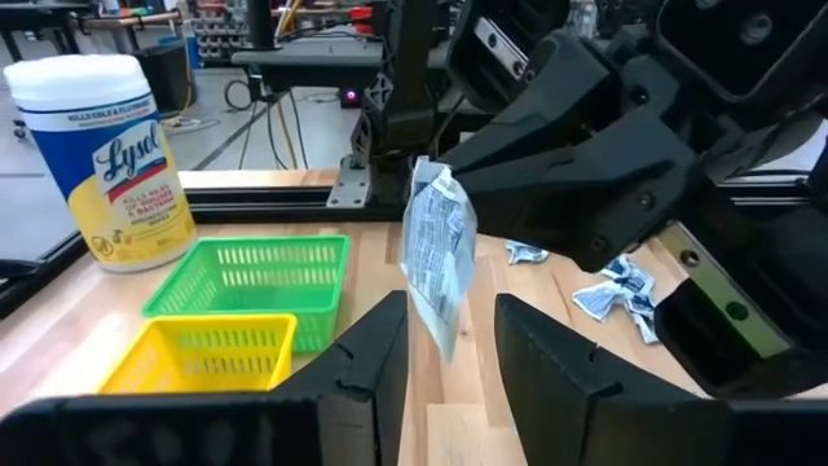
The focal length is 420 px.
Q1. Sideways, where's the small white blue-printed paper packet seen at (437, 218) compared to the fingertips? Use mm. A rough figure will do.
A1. 5 left

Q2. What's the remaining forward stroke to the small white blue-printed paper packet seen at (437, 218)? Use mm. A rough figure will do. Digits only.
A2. 13

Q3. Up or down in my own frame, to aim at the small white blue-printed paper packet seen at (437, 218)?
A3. up

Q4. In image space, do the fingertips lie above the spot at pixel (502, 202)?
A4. no

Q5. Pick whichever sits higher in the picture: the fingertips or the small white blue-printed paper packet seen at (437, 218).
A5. the small white blue-printed paper packet seen at (437, 218)

